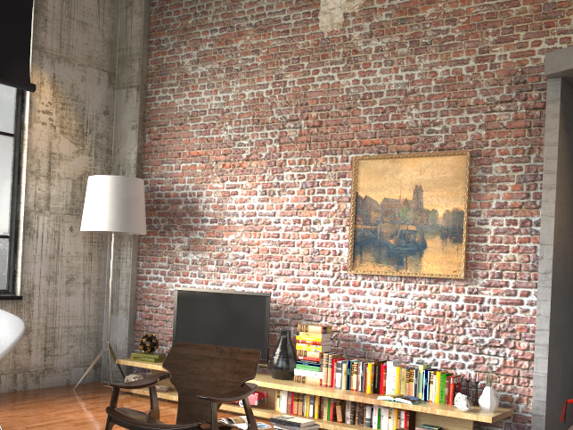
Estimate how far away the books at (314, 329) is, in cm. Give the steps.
Opposite edges: (297, 327), (331, 329)
Real size ≈ 31.6 cm
Size in the image = sqrt((331 - 297)^2 + (329 - 327)^2) = 34 px
Focal length ≈ 790 px
Distance = focal length * real size / size in the image = 790 * 31.6 / 34 = 734.2 cm
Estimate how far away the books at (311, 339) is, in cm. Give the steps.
Opposite edges: (296, 338), (331, 338)
Real size ≈ 31.3 cm
Size in the image = 331 - 296 = 35 px
Distance = focal length * real size / size in the image = 790 * 31.3 / 35 = 706.5 cm
